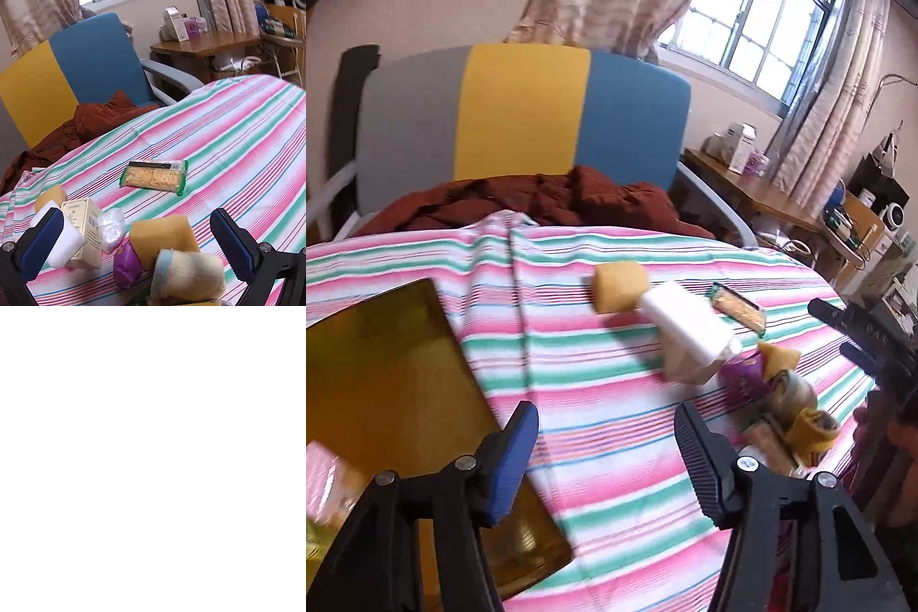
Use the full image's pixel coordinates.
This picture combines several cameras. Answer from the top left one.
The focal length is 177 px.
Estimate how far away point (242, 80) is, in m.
0.412
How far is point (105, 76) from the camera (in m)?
0.806
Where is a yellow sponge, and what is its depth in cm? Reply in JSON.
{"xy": [163, 236], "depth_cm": 16.6}
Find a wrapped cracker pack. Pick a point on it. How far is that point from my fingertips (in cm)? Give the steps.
Where the fingertips would meet: at (137, 205), depth: about 12.9 cm
Wrapped cracker pack: at (154, 175), depth: about 27.7 cm
Forward = object depth - fingertip depth = 27.7 - 12.9 = 14.8 cm
Right of the fingertips: about 2.8 cm
Down from the fingertips: about -0.7 cm
Distance = sqrt(forward^2 + right^2 + down^2) = sqrt(14.8^2 + 2.8^2 + (-0.7)^2) = 15.1 cm
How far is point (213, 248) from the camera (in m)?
0.182
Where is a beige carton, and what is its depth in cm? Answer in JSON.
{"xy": [85, 231], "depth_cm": 21.0}
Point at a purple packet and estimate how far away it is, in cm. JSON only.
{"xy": [126, 267], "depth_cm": 16.8}
